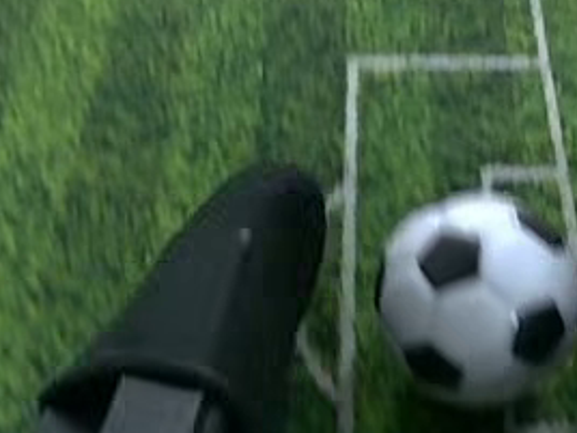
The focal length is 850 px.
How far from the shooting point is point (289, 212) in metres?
0.095

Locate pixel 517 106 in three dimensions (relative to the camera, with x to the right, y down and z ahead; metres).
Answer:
(0.035, -0.017, 0.126)

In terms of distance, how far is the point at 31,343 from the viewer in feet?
0.369

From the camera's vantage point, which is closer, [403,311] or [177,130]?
[403,311]

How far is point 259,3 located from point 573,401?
0.268ft

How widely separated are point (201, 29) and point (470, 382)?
7.6 cm

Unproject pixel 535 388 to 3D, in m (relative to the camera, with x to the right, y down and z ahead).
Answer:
(0.030, 0.021, 0.101)

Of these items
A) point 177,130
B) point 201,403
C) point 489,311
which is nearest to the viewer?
point 201,403

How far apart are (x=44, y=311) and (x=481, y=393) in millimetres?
58

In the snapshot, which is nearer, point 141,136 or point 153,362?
point 153,362

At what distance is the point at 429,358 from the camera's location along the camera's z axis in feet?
0.300

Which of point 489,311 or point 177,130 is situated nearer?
point 489,311

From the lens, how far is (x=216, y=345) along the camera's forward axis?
68mm

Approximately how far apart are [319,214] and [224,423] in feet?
0.155

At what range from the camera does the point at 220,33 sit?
0.138 meters

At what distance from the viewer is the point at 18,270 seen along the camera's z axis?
119mm

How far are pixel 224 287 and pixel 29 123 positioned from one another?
7.1cm

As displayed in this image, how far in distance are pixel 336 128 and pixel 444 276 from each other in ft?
0.136

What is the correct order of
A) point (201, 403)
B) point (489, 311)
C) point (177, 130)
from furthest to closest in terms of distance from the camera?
point (177, 130)
point (489, 311)
point (201, 403)

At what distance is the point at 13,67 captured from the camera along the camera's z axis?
0.138 m

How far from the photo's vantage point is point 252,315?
75mm

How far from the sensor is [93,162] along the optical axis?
129mm

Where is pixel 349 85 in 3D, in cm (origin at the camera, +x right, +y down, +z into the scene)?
(1.0, -2.0, 13.1)
